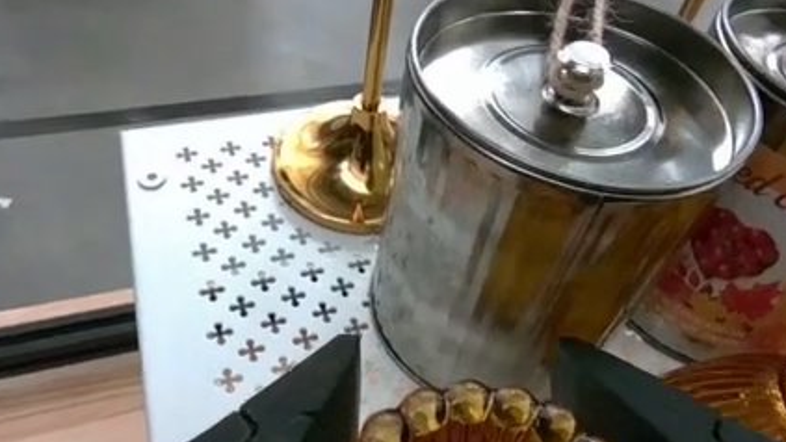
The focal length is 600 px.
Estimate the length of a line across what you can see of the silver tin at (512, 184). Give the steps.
Actual size ≈ 6.5 cm
Edges: (398, 168), (701, 212)
Size in the image = sqrt((701 - 398)^2 + (212 - 168)^2) = 306 px
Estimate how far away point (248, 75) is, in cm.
188.2
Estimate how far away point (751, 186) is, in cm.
14.6
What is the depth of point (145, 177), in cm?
21.4
